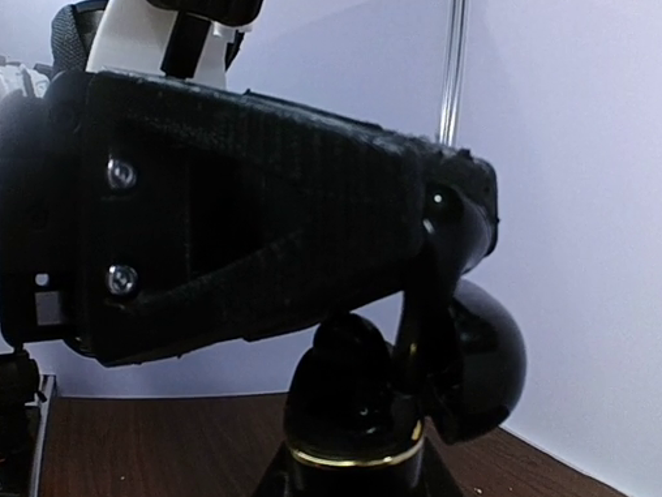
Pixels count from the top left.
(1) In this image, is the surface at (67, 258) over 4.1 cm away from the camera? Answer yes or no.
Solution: yes
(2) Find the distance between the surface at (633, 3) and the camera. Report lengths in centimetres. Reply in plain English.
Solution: The surface at (633, 3) appears at a camera distance of 51.9 cm.
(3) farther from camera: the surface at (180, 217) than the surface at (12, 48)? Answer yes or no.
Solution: no
